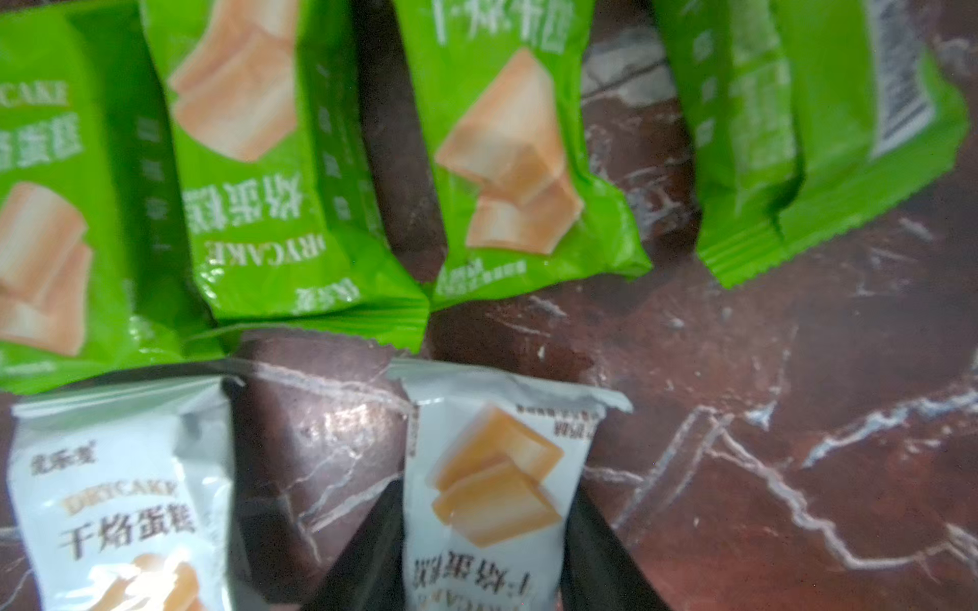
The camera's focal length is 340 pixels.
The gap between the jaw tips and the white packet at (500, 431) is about 3.2 cm.
